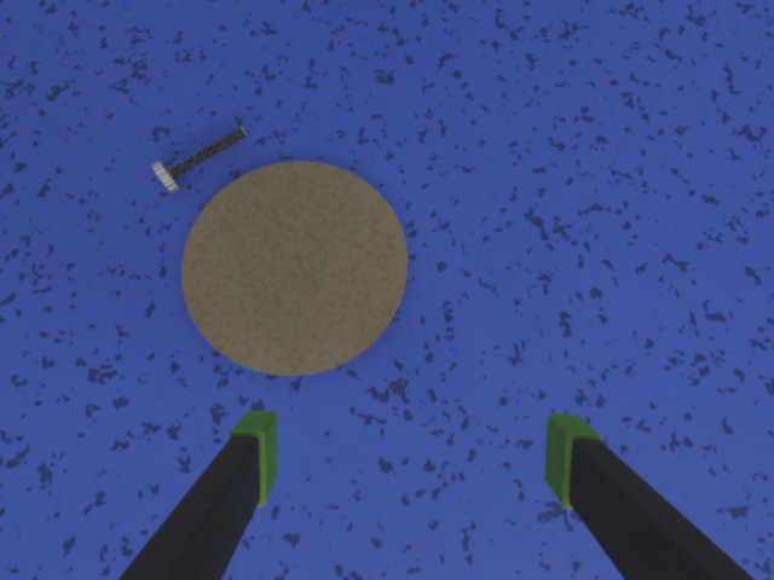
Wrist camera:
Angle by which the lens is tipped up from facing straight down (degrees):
15
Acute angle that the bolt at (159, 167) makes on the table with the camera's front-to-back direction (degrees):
53
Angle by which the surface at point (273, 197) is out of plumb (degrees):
90
